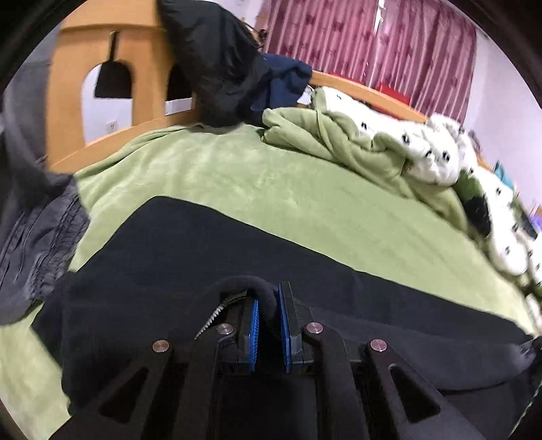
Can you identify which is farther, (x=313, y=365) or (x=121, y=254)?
(x=121, y=254)

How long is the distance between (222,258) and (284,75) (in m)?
0.710

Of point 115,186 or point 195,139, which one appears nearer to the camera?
point 115,186

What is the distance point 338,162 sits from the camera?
0.494m

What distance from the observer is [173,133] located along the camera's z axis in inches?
17.75

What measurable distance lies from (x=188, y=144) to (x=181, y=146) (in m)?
0.025

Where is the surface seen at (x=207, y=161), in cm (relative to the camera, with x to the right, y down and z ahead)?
(-11.6, -14.3, 37.4)

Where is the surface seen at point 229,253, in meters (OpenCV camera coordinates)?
(-0.038, 0.018, 0.203)

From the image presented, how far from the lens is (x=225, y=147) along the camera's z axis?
1.458ft

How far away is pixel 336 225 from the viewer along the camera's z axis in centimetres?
29.6

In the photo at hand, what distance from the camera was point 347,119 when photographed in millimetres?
451

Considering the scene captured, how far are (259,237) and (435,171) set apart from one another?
0.490m

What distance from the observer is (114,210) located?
0.233 metres

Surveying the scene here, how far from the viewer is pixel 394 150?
423 mm

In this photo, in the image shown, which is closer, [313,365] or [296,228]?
[313,365]

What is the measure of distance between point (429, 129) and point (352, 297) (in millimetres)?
513

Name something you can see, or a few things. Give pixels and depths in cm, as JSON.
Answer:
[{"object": "black pants", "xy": [190, 244], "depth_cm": 19.9}, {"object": "green bedspread", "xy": [237, 176], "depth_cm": 35.4}]

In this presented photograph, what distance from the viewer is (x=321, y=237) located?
271 mm
